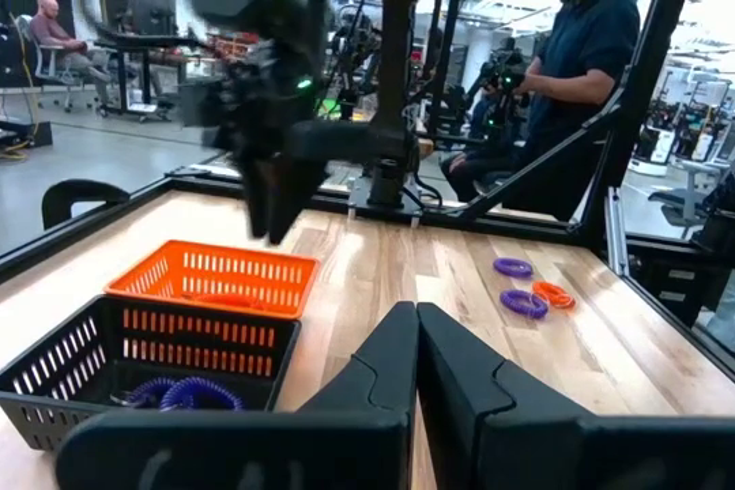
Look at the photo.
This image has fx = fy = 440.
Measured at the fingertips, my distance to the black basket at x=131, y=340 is 31.7cm.
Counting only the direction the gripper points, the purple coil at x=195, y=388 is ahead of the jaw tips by 15.8cm.
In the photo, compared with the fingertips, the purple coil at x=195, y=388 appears lower.
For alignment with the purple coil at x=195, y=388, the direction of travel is left.
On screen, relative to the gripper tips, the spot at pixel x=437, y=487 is lower.
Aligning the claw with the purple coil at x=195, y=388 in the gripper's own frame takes 14.1cm left and 14.0cm down.
